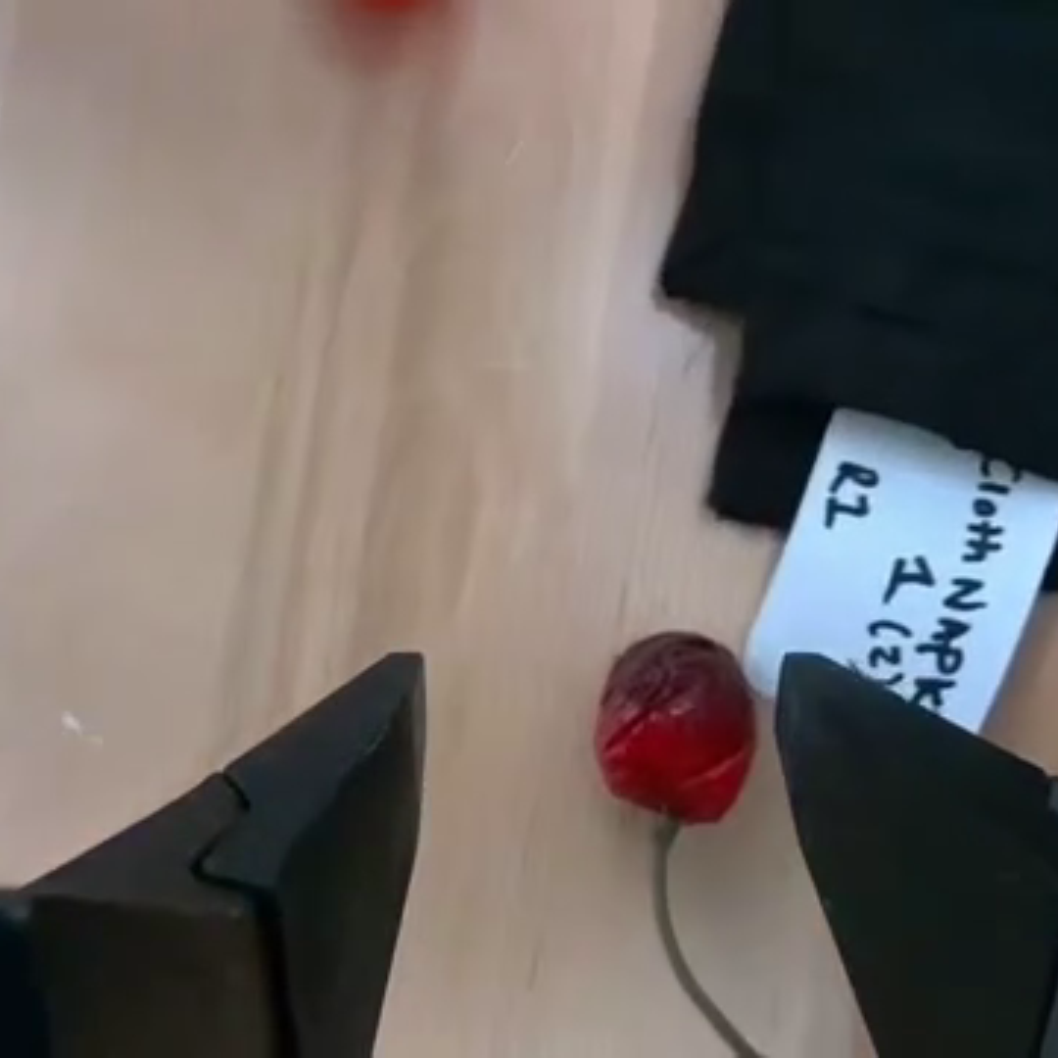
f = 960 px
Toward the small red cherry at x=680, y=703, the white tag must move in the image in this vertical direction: down.
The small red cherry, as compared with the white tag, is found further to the left in the image.
